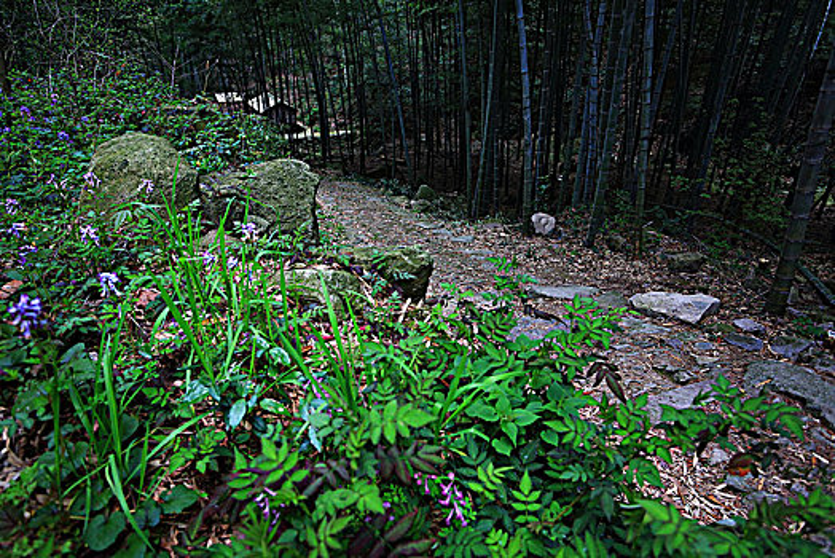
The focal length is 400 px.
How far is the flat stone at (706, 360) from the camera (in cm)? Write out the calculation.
Edges: (691, 356), (718, 359)
Real span ~ 16.5 cm
Span in the image = sqrt((718 - 691)**2 + (359 - 356)**2) = 27 px
Depth = focal length * real span / span in the image = 400 * 16.5 / 27 = 244.4 cm
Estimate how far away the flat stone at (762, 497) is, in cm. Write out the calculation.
Edges: (745, 499), (780, 495)
Real span ~ 13.1 cm
Span in the image = sqrt((780 - 745)**2 + (499 - 495)**2) = 35 px
Depth = focal length * real span / span in the image = 400 * 13.1 / 35 = 149.7 cm
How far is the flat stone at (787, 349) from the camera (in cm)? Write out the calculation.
Edges: (769, 342), (810, 352)
Real span ~ 25.4 cm
Span in the image = sqrt((810 - 769)**2 + (352 - 342)**2) = 42 px
Depth = focal length * real span / span in the image = 400 * 25.4 / 42 = 241.9 cm
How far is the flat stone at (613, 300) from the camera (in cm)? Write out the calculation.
Edges: (594, 299), (628, 299)
Real span ~ 28.8 cm
Span in the image = 628 - 594 = 34 px
Depth = focal length * real span / span in the image = 400 * 28.8 / 34 = 338.8 cm
